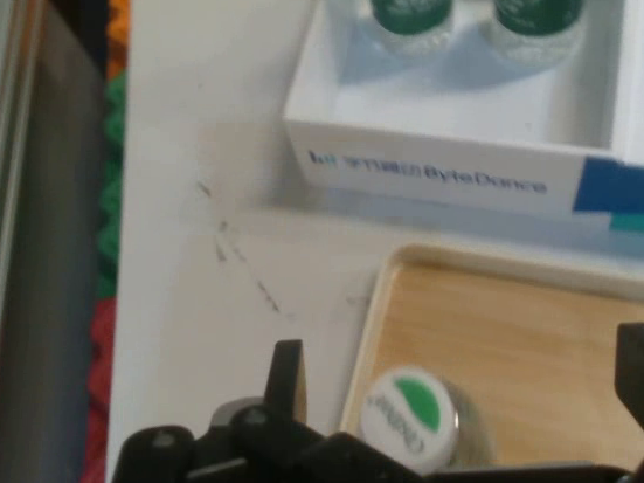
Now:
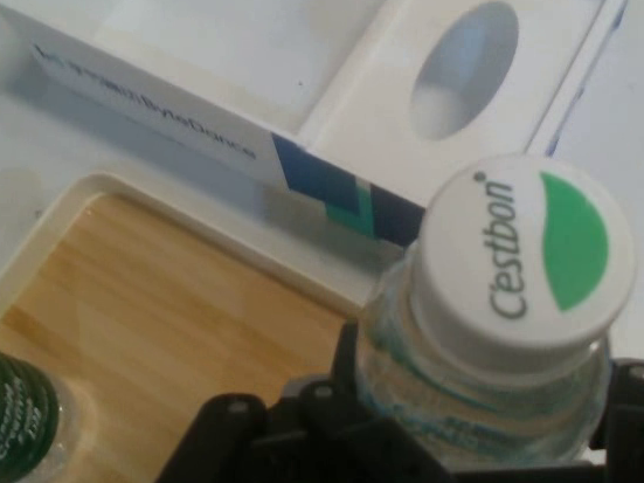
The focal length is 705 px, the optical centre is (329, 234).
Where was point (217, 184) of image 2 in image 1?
[496, 229]
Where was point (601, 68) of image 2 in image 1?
out of view
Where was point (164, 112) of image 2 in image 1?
[445, 176]
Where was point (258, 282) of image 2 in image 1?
[580, 300]
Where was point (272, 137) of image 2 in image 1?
[585, 160]
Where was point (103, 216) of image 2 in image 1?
[412, 285]
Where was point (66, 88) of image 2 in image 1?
[321, 189]
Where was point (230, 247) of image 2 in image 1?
[542, 277]
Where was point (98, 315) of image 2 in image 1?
[450, 369]
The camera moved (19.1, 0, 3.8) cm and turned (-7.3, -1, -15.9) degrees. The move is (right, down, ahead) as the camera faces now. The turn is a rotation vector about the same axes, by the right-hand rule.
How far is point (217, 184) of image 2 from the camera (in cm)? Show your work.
Match in image 1: (496, 229)
Lens distortion: small
Corrected for the turn = (496, 229) rotated by (7.3, 1, 15.9) degrees = (517, 188)
Disparity in x = 517 - 217 = 300 px
Pixels from centre = 517 - 329 = 188 px
Depth = (focal length * move right - pixels from centre * move ahead) / disparity = (705 * 19.1 - 188 * 3.8) / 300 = (13465.5 - 714.4) / 300 = 12751.1 / 300 = 42.5 cm
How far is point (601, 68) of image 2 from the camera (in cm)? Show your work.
Match in image 1: out of view, so can't triangulate
Estimated depth ≈ 43.2 cm
